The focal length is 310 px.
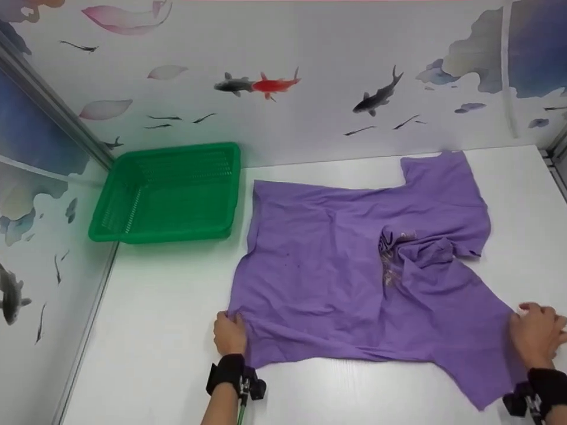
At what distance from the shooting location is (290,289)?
0.703 meters

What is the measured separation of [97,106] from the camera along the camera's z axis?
0.753 m

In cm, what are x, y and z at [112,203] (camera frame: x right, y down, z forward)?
(-44.1, -2.4, 83.1)

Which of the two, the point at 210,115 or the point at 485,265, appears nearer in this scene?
the point at 485,265

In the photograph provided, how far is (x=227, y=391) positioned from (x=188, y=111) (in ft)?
1.998

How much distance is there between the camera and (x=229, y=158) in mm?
848

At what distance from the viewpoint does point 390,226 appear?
0.686 m

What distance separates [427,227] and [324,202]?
25.1cm

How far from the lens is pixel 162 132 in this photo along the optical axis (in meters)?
0.830

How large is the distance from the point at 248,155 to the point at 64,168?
43.9 centimetres

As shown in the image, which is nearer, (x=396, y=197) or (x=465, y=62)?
(x=465, y=62)

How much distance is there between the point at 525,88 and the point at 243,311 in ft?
2.587

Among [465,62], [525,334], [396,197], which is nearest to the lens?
[525,334]

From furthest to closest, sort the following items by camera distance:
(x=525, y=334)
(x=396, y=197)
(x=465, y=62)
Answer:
(x=396, y=197) → (x=465, y=62) → (x=525, y=334)

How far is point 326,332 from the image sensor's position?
64.6cm

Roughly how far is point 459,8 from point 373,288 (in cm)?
54.6

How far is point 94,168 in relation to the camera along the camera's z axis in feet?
2.777

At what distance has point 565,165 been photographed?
79.6 centimetres

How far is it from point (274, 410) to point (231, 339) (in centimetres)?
15.9

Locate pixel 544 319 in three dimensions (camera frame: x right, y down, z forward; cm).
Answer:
(44.5, 18.2, 51.6)

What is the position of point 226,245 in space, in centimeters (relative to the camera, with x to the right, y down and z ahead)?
(-14.3, 8.3, 79.6)

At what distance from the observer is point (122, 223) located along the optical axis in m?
0.851

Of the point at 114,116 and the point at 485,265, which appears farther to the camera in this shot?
the point at 114,116
